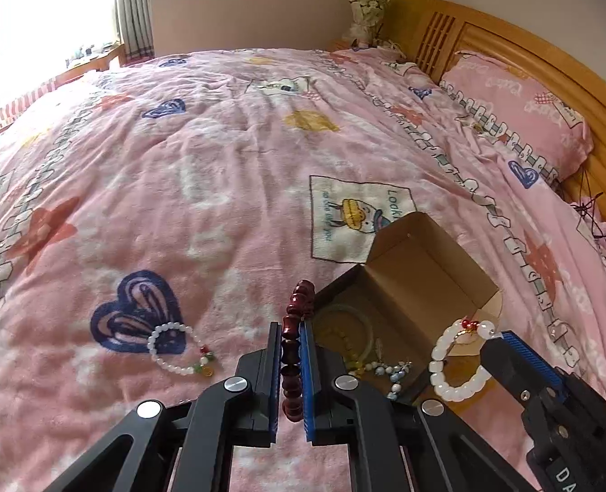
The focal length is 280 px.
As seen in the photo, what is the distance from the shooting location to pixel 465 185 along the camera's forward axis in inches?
21.70

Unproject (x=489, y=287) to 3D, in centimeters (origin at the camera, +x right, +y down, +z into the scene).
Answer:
(24.1, 4.9, 29.8)

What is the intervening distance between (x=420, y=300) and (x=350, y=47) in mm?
1670

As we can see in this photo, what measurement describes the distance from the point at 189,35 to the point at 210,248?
177.5 centimetres

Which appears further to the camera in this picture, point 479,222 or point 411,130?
point 411,130

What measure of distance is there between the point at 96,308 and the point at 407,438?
1.134ft

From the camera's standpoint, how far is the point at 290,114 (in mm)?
606

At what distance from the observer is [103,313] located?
0.860 feet

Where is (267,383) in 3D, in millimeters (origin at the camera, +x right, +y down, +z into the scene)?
(-11, 43, 79)

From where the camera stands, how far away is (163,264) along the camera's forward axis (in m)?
0.314

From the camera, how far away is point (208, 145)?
1.598ft

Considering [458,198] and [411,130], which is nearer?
[458,198]

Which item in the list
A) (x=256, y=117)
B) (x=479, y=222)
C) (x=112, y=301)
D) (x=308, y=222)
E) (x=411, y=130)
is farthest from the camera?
(x=411, y=130)

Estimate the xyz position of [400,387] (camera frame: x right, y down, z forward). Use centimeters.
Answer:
(10.7, 15.0, 25.8)

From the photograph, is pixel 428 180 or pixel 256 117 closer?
pixel 428 180

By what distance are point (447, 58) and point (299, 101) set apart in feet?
3.182

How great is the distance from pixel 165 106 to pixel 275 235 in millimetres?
541

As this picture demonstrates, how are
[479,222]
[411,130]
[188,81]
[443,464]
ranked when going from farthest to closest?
[188,81], [411,130], [479,222], [443,464]

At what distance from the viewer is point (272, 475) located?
19.3cm

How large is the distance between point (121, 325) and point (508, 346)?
1.161 feet

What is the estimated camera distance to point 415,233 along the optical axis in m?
0.354

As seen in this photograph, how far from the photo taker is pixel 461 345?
256 millimetres

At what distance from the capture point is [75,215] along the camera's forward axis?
34.1 cm
